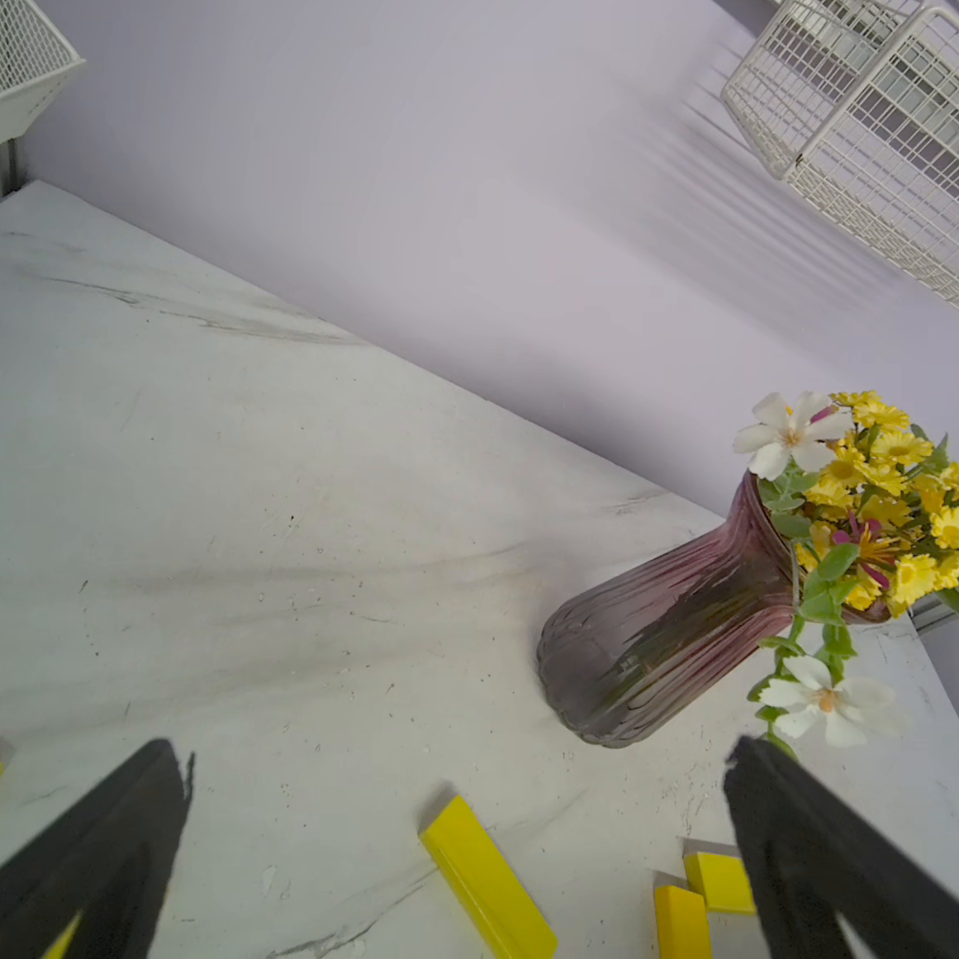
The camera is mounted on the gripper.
[INFO] the flat-lying yellow block at (718, 874) vertical offset from gripper line, end-effector frame: Down by 13 inches
[INFO] the flat-lying yellow block at (718, 874) horizontal side vs hand: Right
[INFO] forward gap from the fingertips along the gripper's pointing direction to the flat-lying yellow block at (718, 874): 7 inches
